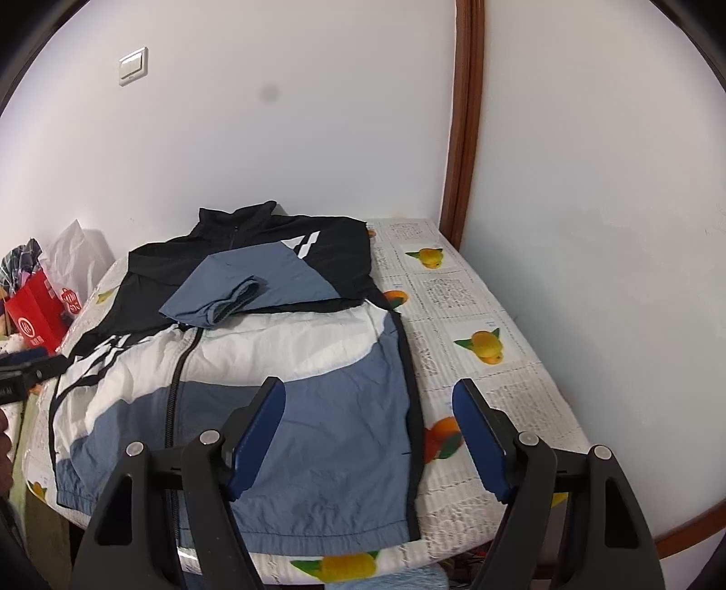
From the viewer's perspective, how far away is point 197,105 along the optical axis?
42.9cm

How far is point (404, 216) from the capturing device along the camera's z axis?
0.73m

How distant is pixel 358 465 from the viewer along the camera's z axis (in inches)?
9.70

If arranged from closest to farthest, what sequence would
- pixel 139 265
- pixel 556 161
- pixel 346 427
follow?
1. pixel 346 427
2. pixel 556 161
3. pixel 139 265

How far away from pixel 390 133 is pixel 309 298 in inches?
18.10

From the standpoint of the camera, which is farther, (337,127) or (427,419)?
(337,127)

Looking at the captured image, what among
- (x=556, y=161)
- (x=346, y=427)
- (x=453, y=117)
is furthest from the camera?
(x=453, y=117)

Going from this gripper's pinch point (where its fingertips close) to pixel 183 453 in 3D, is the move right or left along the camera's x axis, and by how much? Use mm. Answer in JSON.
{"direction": "left", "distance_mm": 53}

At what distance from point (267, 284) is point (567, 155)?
1.799ft

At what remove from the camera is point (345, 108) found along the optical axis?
20.63 inches

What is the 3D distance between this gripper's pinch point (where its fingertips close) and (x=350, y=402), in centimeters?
18.8

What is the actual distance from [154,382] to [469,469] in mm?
387

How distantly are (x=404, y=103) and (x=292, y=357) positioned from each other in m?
0.61

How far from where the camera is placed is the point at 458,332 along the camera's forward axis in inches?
15.88

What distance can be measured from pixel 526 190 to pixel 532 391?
1.200 ft

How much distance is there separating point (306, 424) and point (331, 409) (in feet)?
0.10

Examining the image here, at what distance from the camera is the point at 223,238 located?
0.59 m

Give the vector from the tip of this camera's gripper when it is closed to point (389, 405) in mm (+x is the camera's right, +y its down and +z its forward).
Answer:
(21, 70, 167)

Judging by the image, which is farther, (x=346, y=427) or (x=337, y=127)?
(x=337, y=127)

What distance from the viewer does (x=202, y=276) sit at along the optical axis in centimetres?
46.8

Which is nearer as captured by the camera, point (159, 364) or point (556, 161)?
point (159, 364)

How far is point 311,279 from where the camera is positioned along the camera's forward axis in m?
0.46

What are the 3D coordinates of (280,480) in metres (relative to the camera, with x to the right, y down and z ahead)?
(-0.085, 0.165, 0.224)

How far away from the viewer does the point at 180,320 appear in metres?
0.38

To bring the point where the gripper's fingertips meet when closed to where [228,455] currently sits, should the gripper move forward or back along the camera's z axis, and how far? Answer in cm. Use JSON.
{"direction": "back", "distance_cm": 6.8}

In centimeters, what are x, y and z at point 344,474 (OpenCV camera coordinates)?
(-2.4, 16.2, 23.9)

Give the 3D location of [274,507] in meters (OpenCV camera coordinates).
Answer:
(-0.088, 0.185, 0.202)
